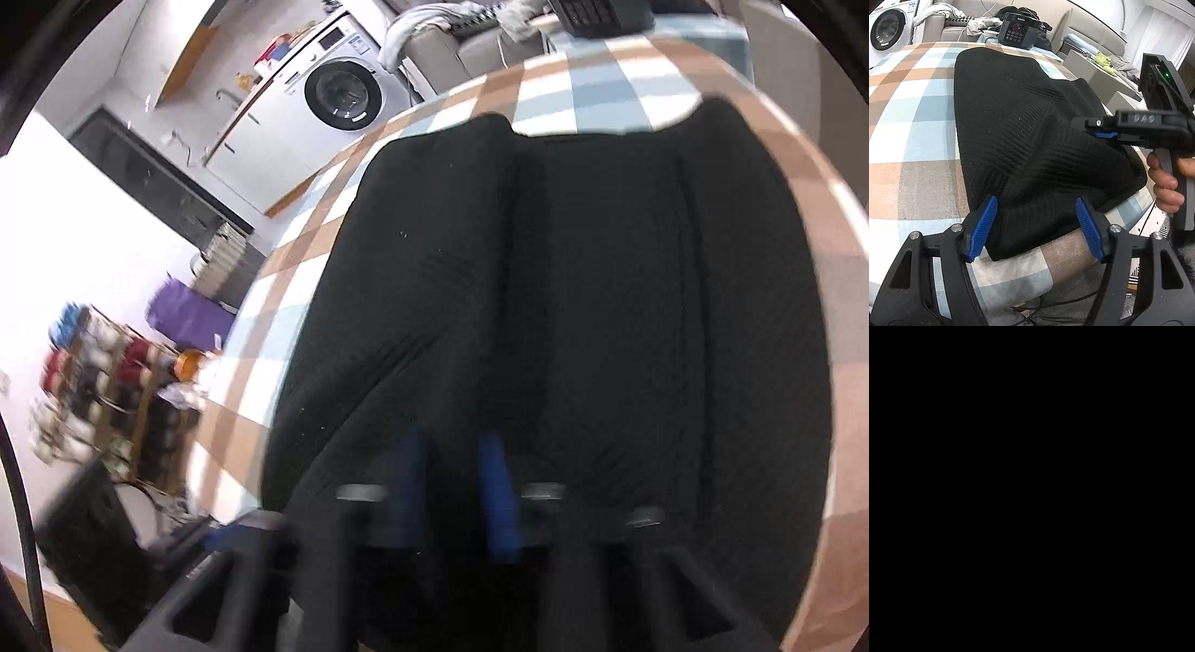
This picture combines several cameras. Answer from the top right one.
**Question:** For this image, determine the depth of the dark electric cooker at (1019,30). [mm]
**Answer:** Around 738 mm.

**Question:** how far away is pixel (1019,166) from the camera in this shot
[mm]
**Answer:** It's about 154 mm away.

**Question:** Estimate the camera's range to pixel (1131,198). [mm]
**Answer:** About 229 mm from the camera.

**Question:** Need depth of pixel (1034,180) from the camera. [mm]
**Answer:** Pixel (1034,180) sits about 148 mm away.

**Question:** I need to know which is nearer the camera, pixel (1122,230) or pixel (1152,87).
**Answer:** Pretty sure it's pixel (1122,230).

